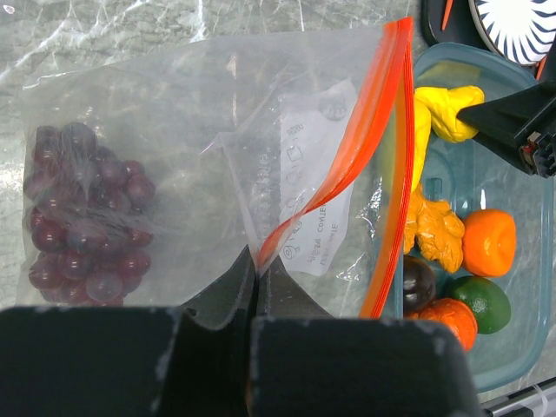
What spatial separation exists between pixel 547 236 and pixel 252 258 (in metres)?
0.612

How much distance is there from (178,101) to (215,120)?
37mm

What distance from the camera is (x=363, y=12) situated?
39.4 cm

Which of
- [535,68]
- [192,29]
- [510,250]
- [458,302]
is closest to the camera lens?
[192,29]

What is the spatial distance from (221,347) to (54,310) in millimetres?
21

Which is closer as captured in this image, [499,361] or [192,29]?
[192,29]

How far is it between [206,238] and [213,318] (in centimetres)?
25.1

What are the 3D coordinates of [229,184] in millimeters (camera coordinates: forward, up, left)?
(327, 25, 45)

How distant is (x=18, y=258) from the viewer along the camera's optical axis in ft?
0.846

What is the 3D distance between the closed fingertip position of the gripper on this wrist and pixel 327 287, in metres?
0.242

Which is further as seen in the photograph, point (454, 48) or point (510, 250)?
point (510, 250)

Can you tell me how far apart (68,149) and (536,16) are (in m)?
0.665

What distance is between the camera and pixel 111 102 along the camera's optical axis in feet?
0.942

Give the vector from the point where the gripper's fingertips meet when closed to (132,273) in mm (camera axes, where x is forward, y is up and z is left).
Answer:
(137, -35, 116)

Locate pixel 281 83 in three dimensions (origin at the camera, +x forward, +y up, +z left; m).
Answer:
(0.349, 0.130, -0.005)

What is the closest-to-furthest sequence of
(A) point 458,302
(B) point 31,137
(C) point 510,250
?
1. (B) point 31,137
2. (A) point 458,302
3. (C) point 510,250

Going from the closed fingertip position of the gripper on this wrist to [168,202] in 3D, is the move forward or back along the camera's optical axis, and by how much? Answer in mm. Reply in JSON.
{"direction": "forward", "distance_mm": 158}

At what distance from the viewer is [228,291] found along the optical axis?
3.57 inches

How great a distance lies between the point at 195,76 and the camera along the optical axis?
31.6 centimetres

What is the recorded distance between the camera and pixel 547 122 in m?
0.318

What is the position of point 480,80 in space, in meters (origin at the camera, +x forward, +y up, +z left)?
(0.399, 0.155, -0.242)

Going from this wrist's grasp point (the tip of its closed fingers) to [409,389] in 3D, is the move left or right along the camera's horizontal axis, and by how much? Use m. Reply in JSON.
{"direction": "right", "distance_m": 0.017}

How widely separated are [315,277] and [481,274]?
0.215 m

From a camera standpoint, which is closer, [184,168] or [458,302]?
[184,168]

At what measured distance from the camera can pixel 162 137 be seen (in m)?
0.305

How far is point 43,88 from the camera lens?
265 millimetres

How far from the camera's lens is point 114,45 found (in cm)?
28.6
